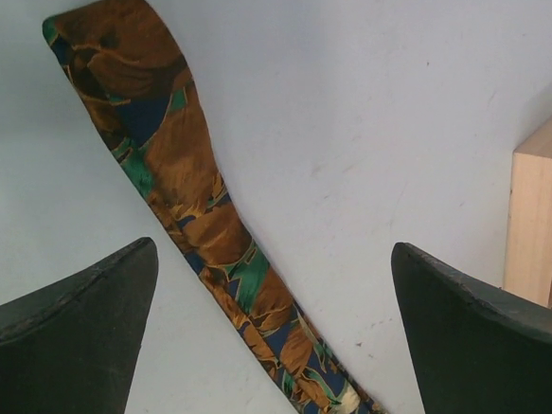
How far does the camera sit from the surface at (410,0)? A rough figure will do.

Approx. 27 centimetres.

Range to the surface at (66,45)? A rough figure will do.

Approx. 15 centimetres.

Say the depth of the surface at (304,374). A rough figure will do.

Approx. 30 centimetres.

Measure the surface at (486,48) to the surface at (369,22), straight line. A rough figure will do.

Approx. 16 centimetres.

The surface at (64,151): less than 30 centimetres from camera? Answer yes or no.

Yes.

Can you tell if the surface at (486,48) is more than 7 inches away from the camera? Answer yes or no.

Yes.

